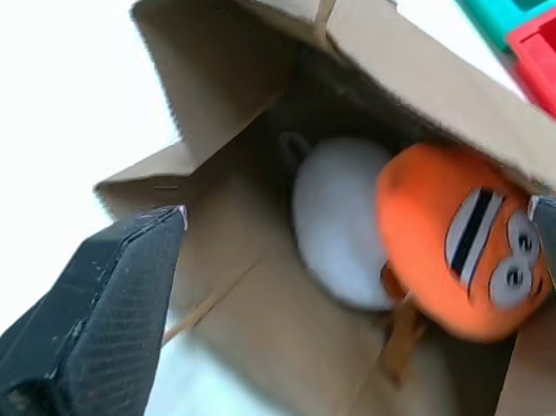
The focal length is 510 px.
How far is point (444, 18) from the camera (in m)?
0.518
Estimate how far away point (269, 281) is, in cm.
23.2
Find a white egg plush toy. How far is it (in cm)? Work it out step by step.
Position in the image: (334, 194)
Opposite edges: (340, 137), (343, 302)
Apparent span = √((343 - 340)² + (302 - 137)²) = 165 px
True span ≈ 7.6 cm
Distance = focal length · true span / apparent span = 510 · 7.6 / 165 = 23.5 cm
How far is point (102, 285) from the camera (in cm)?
6.7
